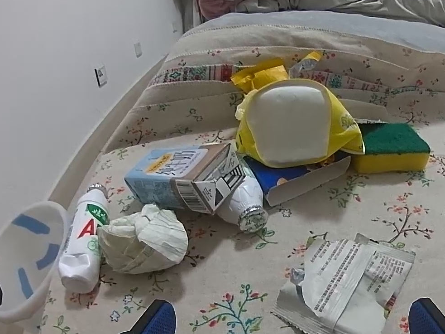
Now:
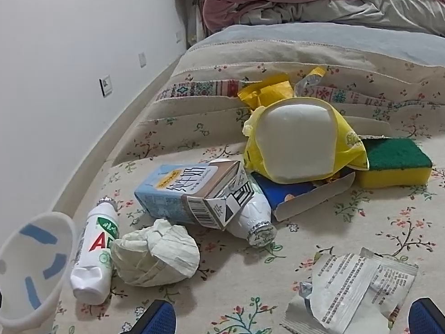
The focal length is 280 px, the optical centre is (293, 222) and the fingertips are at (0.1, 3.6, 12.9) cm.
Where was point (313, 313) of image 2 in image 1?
[305, 301]
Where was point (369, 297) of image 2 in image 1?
[364, 285]
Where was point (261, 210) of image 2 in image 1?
[252, 194]
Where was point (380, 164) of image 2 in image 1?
[376, 148]
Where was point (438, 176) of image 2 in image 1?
[436, 162]
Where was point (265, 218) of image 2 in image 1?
[257, 202]
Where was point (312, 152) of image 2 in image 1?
[306, 135]
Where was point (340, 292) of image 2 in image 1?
[334, 279]
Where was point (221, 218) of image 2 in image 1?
[210, 202]
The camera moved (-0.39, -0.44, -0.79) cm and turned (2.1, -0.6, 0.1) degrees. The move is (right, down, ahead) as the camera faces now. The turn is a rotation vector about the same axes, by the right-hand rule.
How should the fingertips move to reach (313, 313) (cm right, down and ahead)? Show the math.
In image 1: (305, 301)
Lens distortion: small
Without the rotation = (305, 301) rotated by (-2.1, 0.6, -0.1) degrees = (308, 312)
Shift in x = 308 - 313 = -5 px, too small to triangulate
Depth by eye ~ 17.5 cm
Right of the camera ~ 1.3 cm
Down from the camera ~ 5.9 cm
Offset = (right, down, depth) - fingertips = (1.3, 5.9, 17.5) - (0.1, 3.6, 12.9) = (1.2, 2.3, 4.6) cm
Would the fingertips close on that exact spot? no
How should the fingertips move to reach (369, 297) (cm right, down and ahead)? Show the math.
In image 1: (364, 285)
Lens distortion: small
Without the rotation = (364, 285) rotated by (-2.1, 0.6, -0.1) degrees = (368, 296)
Shift in x = 368 - 369 = -1 px, too small to triangulate
Depth by eye ~ 19.3 cm
Right of the camera ~ 5.6 cm
Down from the camera ~ 5.5 cm
Offset = (right, down, depth) - fingertips = (5.6, 5.5, 19.3) - (0.1, 3.6, 12.9) = (5.5, 1.9, 6.4) cm
Would the fingertips close on that exact spot? no
